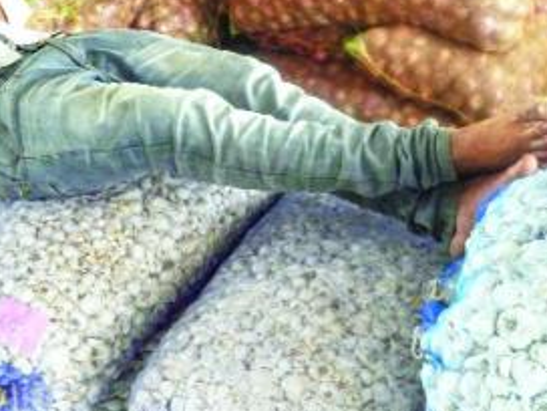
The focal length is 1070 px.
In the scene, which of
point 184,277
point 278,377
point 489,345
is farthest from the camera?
point 184,277

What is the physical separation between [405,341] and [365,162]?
255 mm

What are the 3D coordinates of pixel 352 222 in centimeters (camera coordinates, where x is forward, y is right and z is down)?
(167, 12, 3)

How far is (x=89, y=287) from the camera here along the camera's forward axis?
1534 mm

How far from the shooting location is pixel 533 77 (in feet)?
8.57

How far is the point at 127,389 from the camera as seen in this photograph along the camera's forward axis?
1.59m

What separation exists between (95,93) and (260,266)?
37 centimetres

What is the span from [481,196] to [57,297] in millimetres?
603

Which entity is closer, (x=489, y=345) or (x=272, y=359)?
(x=489, y=345)

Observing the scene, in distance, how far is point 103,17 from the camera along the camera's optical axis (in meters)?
2.68

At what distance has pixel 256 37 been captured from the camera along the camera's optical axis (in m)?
2.83

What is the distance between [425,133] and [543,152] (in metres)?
0.16

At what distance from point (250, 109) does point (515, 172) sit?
0.48 m

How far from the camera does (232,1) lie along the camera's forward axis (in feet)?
9.03

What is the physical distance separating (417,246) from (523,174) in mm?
264

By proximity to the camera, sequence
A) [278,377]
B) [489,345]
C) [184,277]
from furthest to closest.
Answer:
[184,277] → [278,377] → [489,345]

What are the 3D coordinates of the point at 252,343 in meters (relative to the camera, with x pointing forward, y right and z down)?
(1.44, -0.03, 0.18)

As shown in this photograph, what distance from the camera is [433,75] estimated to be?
8.28 feet

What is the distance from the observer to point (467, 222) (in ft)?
4.72

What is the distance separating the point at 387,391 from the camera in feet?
4.51

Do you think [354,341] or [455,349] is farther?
[354,341]

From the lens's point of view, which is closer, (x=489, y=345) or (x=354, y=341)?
(x=489, y=345)

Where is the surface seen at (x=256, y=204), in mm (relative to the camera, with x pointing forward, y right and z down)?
(1785, -29, -2)
